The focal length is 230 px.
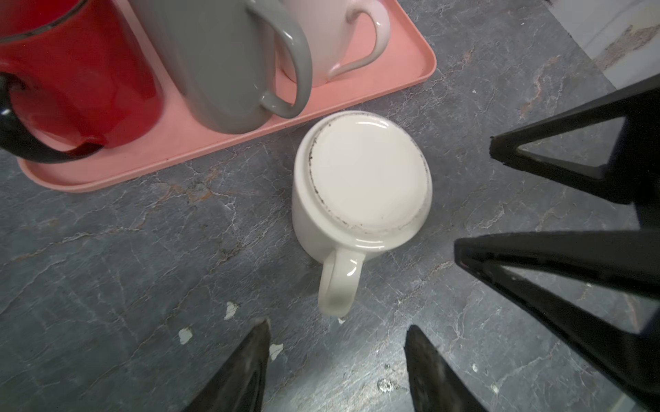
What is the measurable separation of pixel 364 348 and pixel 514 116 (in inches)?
12.45

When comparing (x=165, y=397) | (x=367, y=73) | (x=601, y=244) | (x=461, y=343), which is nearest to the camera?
(x=601, y=244)

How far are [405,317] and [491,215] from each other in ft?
0.450

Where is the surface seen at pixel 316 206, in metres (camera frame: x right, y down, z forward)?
(-0.011, 0.002, 0.119)

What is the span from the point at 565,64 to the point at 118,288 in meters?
0.605

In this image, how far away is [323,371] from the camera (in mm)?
162

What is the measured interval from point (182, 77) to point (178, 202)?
8.4 centimetres

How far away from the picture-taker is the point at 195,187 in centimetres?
18.4

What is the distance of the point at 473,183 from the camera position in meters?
0.245

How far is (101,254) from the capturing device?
0.157 metres

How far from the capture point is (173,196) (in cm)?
17.9

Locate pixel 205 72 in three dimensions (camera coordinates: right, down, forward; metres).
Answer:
(-0.083, -0.077, 0.144)

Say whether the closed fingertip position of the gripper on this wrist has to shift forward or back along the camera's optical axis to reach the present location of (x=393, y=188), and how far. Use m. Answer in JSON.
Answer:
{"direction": "forward", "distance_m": 0.034}

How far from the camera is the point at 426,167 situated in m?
0.136

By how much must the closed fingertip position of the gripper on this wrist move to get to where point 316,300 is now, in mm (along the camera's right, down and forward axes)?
(-15, 19, 82)

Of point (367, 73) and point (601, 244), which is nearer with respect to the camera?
point (601, 244)

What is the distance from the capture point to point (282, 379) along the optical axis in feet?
0.511

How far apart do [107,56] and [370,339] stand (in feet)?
0.789

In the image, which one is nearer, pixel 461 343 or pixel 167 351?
pixel 167 351

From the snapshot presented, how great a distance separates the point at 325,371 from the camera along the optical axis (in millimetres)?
163

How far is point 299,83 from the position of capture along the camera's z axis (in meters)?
0.143

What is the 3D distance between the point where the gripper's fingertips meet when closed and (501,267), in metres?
0.076

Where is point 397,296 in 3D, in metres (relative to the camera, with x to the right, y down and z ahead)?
(0.049, 0.072, 0.190)

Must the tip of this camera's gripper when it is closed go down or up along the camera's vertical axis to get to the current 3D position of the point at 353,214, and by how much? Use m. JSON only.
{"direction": "up", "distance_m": 0.046}

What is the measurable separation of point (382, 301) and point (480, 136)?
0.214 meters

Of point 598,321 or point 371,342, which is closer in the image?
point 598,321

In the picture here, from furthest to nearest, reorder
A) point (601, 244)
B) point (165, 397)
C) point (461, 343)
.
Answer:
1. point (461, 343)
2. point (165, 397)
3. point (601, 244)
